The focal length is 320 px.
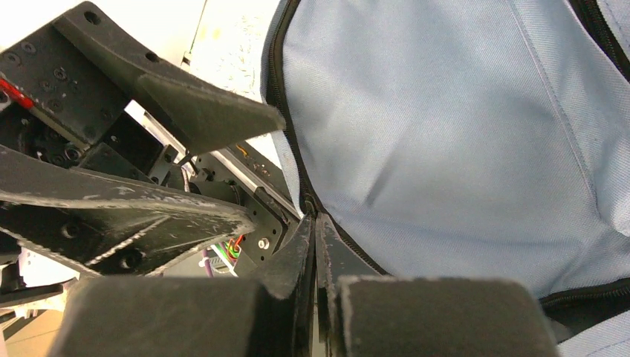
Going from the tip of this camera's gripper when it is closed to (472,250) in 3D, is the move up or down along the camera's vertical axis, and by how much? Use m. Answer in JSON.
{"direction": "down", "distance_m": 0.032}

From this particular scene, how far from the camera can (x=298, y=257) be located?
9.3 centimetres

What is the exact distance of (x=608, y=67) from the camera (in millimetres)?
177

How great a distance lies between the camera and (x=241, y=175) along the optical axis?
0.430m

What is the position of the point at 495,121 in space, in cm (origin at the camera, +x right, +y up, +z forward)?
(12.1, 4.1, 21.8)

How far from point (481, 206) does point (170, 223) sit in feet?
0.680

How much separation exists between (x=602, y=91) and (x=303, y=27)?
7.69 inches

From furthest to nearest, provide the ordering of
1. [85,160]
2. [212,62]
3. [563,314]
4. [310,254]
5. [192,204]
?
[212,62] → [563,314] → [85,160] → [192,204] → [310,254]

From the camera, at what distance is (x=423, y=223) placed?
0.247 meters

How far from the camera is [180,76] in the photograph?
17.5cm

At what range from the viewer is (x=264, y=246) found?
39.8 centimetres

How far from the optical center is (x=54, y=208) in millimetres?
138

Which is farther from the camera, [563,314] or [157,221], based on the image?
[563,314]

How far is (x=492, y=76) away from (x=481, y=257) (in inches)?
5.05

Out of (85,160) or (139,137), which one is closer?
(85,160)

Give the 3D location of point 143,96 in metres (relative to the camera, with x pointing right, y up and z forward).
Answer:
(-0.100, 0.049, 0.181)

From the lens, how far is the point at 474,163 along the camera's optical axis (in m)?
0.228

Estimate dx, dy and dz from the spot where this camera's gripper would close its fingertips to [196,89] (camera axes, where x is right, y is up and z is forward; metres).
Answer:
(-0.065, 0.069, 0.025)

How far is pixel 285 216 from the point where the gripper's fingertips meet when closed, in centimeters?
23.8

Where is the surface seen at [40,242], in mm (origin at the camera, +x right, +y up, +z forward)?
(-116, -25, 132)

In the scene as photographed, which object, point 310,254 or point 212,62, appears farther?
point 212,62

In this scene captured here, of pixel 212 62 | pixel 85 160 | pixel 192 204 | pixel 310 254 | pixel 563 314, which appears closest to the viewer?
pixel 310 254

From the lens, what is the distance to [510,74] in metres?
0.215

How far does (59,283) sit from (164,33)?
42.1 centimetres

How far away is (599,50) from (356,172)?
6.40 inches

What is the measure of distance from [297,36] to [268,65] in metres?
0.032

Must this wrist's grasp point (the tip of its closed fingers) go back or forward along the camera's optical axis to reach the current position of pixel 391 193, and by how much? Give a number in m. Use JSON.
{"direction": "forward", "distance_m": 0.099}
